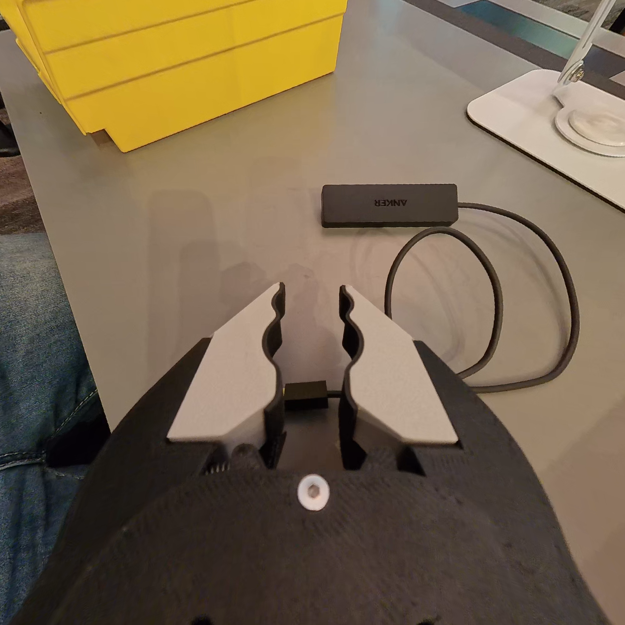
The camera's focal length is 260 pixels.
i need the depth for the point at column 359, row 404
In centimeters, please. It's about 7.1 centimeters away.
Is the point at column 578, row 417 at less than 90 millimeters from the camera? no
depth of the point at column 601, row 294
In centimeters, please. Somewhere near 19.0 centimeters.
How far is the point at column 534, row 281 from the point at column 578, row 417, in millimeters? They're about 94 millimeters apart.
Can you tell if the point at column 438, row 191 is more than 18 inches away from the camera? no
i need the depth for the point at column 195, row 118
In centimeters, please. Its depth is about 26.5 centimeters.
